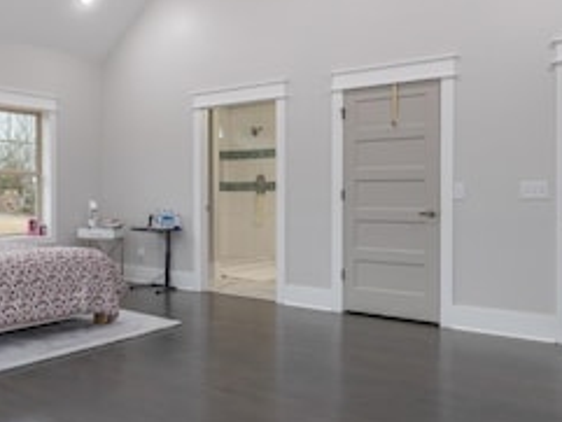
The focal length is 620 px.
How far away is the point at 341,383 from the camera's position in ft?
12.6

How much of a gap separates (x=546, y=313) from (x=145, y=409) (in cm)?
334

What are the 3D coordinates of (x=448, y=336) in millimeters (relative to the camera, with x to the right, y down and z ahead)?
(1179, 971, 5263)

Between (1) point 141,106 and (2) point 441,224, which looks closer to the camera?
(2) point 441,224

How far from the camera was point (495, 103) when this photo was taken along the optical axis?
547 cm

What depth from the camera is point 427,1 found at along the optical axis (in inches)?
224

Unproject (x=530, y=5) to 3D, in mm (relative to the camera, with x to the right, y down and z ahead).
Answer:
(1723, -1515, 5350)

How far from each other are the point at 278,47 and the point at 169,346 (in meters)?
3.30

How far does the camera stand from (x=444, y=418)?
3.37 metres

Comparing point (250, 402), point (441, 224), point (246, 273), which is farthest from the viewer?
point (246, 273)

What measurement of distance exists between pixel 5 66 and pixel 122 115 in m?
1.58

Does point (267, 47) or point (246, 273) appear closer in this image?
point (267, 47)

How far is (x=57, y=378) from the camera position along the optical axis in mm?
3460

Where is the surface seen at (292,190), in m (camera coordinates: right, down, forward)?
(0.04, -0.20, 6.27)

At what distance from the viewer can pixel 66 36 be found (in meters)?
6.74

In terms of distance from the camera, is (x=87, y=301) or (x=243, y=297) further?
(x=243, y=297)

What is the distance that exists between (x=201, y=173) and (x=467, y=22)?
2.84m

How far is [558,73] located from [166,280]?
159 inches

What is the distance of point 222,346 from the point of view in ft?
14.8

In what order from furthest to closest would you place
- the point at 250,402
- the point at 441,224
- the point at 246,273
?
the point at 246,273
the point at 441,224
the point at 250,402

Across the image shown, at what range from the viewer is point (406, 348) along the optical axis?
4.82 metres

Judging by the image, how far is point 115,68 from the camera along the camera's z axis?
7.40 meters

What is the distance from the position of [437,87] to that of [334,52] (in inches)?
38.4
